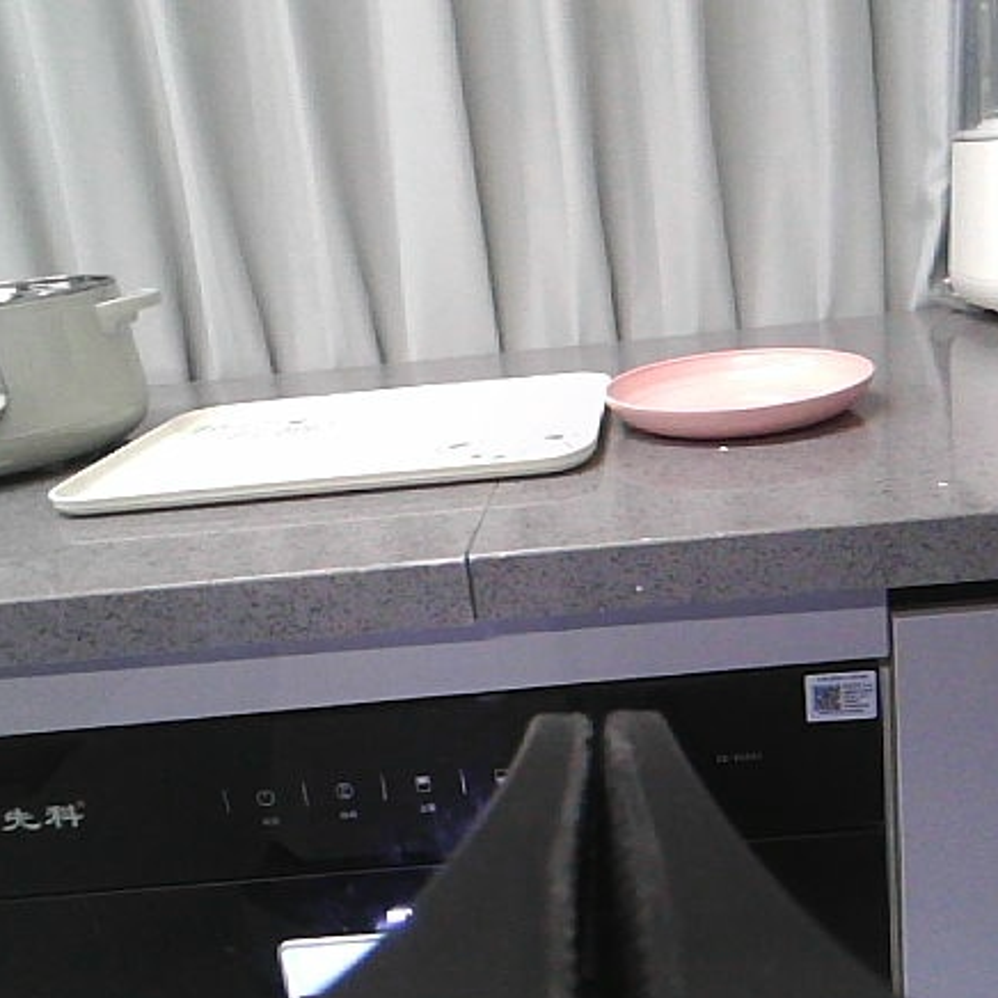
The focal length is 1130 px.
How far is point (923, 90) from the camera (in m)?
1.141
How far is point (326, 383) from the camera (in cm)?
116.8
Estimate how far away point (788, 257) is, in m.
1.203
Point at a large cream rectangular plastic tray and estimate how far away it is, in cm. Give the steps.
Pixel: (479, 436)
Edges: (91, 464), (600, 419)
Size in pixels = √((600 - 91)² + (464 - 419)²) = 511 px
Actual size ≈ 37.9 cm
Distance = focal length × actual size / size in pixels = 1130 × 37.9 / 511 = 83.8 cm
